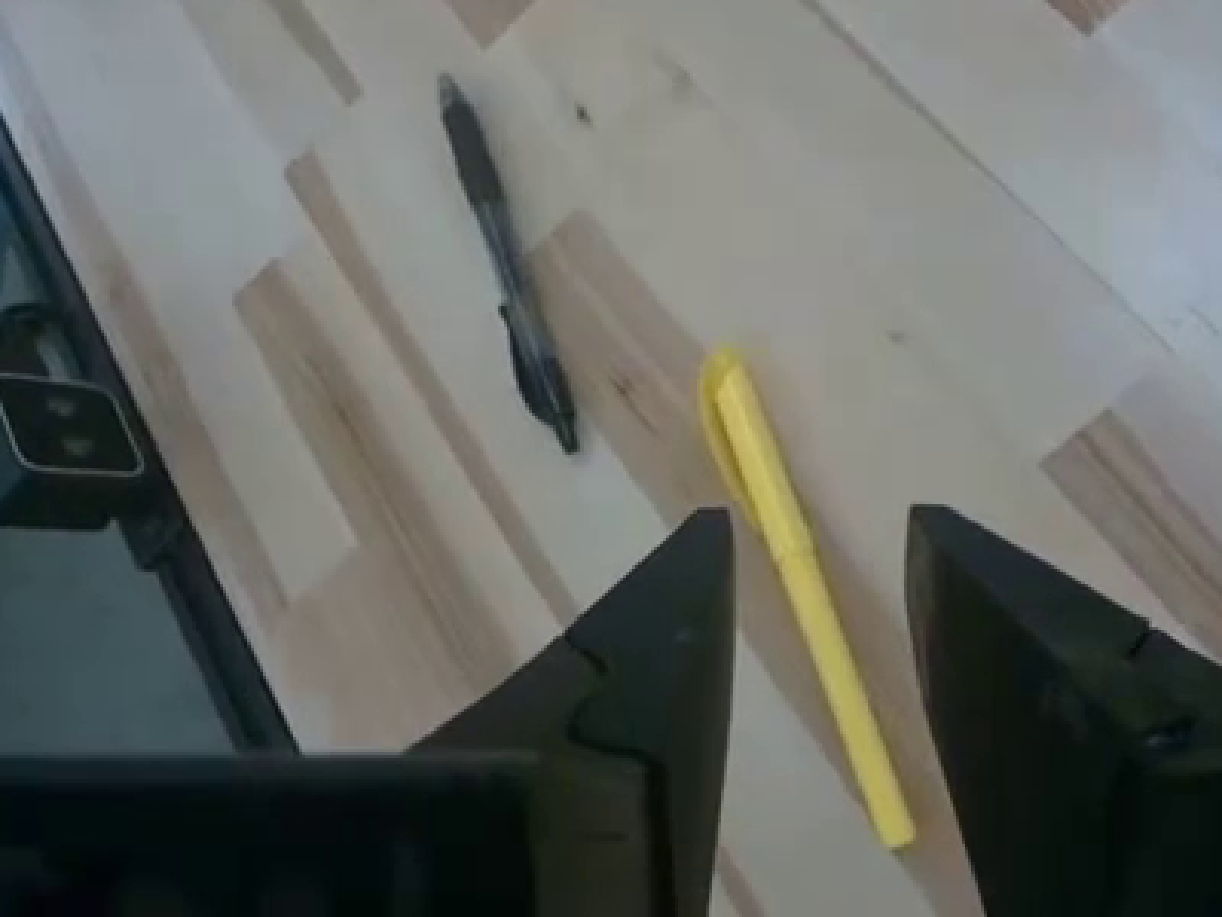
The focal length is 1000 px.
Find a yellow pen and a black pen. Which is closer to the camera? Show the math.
Yellow pen: at (795, 594), depth ≈ 26.2 cm
Black pen: at (517, 307), depth ≈ 31.0 cm
Comparison: 26.2 < 31.0
Closer to the camera: yellow pen
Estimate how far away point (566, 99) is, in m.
0.328
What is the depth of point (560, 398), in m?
0.299
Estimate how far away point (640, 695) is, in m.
0.065
